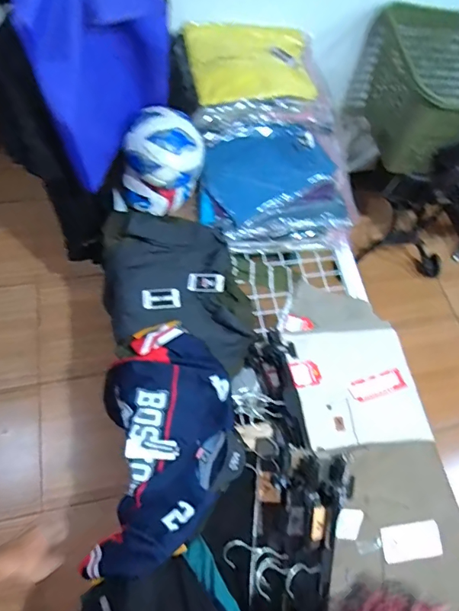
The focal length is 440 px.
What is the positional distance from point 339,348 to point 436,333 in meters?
0.859

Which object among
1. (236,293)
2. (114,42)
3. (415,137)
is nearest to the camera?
(114,42)

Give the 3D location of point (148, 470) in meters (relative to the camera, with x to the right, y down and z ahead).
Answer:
(-0.169, 0.344, 0.911)

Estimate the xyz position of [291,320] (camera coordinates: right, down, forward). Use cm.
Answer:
(16.5, 3.9, 115.9)

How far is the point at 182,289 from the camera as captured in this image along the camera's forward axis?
1.131m

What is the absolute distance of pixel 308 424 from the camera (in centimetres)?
93.0

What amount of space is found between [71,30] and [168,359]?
2.241 feet

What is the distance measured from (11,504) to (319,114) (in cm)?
147.6

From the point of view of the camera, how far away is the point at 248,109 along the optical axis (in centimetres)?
120.0

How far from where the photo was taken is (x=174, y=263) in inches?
45.34

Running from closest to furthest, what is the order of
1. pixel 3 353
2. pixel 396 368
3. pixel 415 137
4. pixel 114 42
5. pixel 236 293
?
pixel 114 42 < pixel 396 368 < pixel 236 293 < pixel 415 137 < pixel 3 353

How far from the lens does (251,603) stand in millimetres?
807

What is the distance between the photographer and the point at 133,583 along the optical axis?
30.23 inches

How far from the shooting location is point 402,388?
3.260 feet

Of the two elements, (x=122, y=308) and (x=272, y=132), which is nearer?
(x=122, y=308)

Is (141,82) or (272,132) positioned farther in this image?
(272,132)

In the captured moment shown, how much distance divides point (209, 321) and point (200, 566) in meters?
0.529

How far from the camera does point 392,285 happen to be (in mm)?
1813

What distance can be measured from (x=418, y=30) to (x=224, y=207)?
0.890 meters

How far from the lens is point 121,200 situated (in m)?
1.220

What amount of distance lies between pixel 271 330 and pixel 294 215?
0.324 meters

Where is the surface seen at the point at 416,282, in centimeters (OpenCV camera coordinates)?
(76.2, -9.5, 177.9)

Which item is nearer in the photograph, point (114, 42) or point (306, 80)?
point (114, 42)
